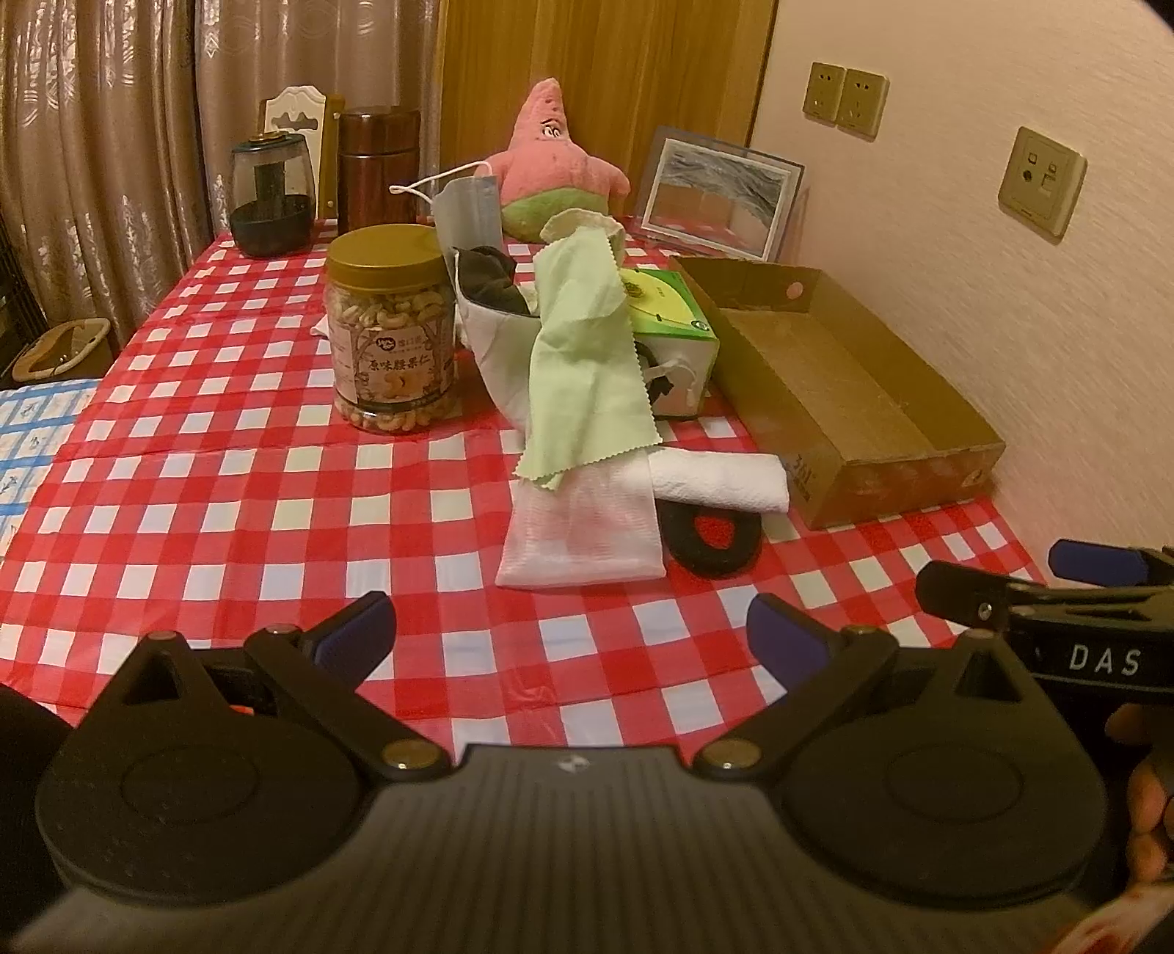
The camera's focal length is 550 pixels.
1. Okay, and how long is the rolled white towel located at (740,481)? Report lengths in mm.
That's around 91 mm.
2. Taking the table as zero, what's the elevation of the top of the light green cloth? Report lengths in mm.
Its top is 137 mm up.
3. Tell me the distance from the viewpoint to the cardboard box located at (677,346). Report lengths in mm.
Estimated at 402 mm.
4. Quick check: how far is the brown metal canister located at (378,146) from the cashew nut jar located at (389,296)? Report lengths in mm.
About 391 mm.
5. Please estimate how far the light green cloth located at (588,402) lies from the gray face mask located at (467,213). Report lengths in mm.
173 mm or so.
